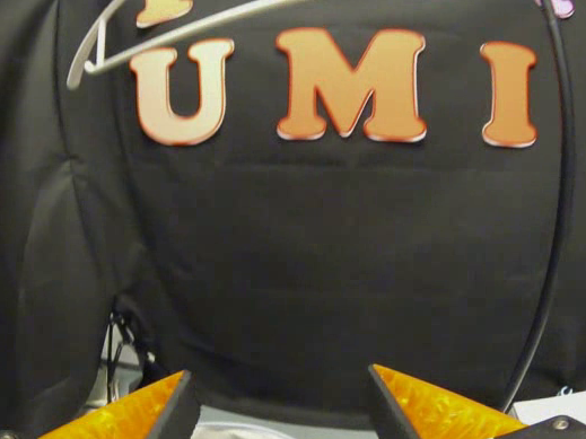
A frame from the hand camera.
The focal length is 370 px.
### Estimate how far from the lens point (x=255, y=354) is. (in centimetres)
Roughly 109.5 centimetres.

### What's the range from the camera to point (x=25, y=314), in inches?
Roughly 37.9 inches.

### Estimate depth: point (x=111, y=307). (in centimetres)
Roughly 112.6 centimetres.

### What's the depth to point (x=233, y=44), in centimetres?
Roughly 87.4 centimetres.

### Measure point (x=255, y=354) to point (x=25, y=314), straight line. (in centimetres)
Roughly 82.3 centimetres.

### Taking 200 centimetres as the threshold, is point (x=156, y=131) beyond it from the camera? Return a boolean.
False

